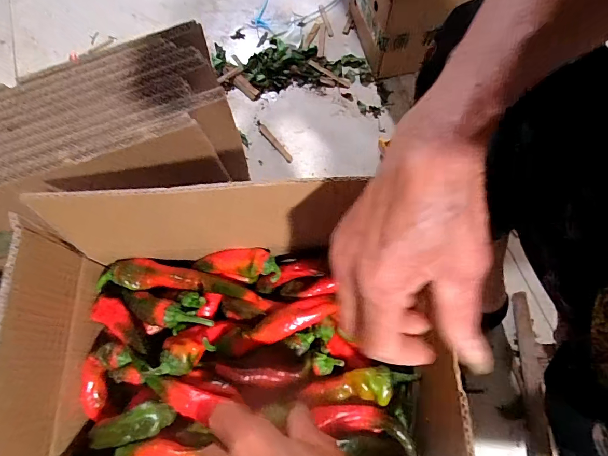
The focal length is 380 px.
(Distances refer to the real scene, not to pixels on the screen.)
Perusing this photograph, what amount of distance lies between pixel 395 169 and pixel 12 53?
947mm

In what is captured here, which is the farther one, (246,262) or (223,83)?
(223,83)

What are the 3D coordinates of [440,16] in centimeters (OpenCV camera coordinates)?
(21.4, -33.1, 59.2)

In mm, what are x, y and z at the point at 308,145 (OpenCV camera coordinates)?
(9, -152, 699)

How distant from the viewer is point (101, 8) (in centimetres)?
78.1

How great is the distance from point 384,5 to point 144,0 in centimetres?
49.1

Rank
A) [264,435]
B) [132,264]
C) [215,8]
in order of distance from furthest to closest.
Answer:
[215,8] → [132,264] → [264,435]

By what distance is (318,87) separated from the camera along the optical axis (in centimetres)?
72.5

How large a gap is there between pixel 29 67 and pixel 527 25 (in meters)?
0.94

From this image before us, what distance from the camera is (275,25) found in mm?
752

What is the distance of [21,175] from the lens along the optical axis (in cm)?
30.0

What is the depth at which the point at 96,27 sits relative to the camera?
2.592 ft

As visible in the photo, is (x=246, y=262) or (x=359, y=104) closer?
(x=246, y=262)

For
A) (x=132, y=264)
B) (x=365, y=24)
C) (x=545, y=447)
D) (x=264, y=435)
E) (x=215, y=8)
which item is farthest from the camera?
(x=215, y=8)

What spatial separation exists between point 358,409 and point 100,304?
243 millimetres

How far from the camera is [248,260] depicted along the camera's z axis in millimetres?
334

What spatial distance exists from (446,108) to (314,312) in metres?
0.19

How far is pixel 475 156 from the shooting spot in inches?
7.38

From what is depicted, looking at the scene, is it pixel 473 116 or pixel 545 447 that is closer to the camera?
pixel 473 116

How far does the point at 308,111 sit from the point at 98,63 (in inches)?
17.29

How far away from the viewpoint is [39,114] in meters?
0.32

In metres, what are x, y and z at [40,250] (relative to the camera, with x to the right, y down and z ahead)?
(-0.197, 0.016, 0.282)

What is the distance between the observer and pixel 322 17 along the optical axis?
2.466 ft
